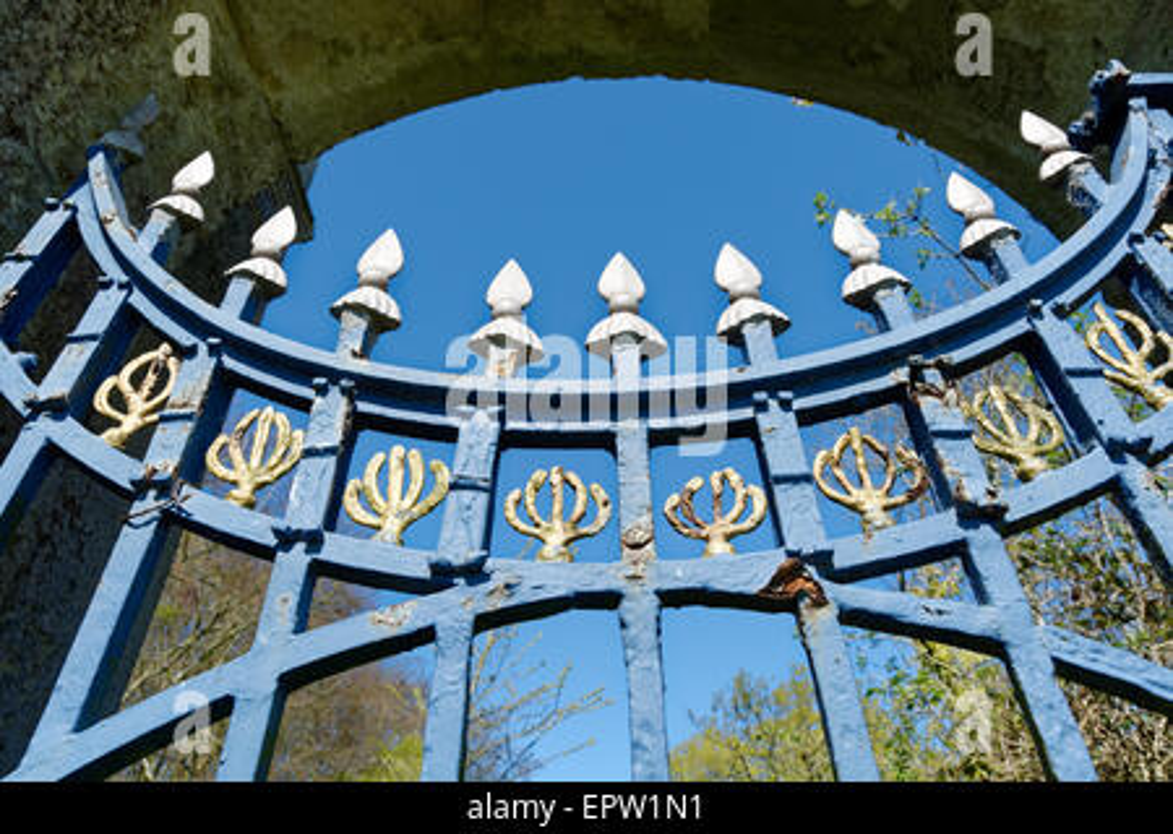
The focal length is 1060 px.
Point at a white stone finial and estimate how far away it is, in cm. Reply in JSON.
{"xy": [506, 324], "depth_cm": 129.9}
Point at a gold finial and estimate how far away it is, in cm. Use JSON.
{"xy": [866, 488], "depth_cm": 113.7}
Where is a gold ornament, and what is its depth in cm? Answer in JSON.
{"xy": [720, 519], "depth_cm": 113.4}
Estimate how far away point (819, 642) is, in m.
1.011
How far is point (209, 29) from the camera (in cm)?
173.3
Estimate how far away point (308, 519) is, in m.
1.106
